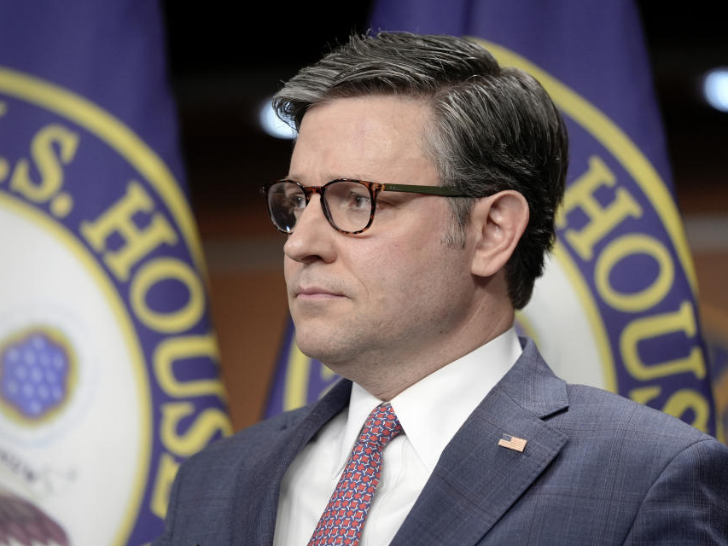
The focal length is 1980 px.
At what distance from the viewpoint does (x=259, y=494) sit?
3.05 meters

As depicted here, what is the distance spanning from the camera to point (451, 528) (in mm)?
2575

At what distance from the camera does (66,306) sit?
4445mm

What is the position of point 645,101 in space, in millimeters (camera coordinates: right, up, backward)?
(612, 372, -4301)

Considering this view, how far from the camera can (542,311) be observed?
409cm

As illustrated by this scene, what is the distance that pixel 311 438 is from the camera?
3185mm

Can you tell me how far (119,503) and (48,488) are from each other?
16cm

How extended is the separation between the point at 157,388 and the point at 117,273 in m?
0.28

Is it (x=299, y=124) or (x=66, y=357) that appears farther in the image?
(x=66, y=357)

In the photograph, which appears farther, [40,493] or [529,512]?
[40,493]

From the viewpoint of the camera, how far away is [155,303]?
4489 millimetres

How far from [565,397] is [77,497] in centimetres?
172

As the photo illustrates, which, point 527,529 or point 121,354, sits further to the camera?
point 121,354

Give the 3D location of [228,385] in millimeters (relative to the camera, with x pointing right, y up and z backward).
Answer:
(-447, -370, -6517)

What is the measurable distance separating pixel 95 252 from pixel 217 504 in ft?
4.44

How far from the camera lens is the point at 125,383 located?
443cm

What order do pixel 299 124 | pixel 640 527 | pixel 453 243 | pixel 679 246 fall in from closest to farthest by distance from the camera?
pixel 640 527
pixel 453 243
pixel 299 124
pixel 679 246

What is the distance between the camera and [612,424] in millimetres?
2731

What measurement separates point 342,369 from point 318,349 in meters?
0.15

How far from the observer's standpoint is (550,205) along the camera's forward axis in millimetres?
3297

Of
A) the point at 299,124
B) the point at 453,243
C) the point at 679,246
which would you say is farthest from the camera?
the point at 679,246

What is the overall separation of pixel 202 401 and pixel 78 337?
0.32m

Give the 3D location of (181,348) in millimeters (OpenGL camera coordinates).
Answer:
(-416, -172, -4501)
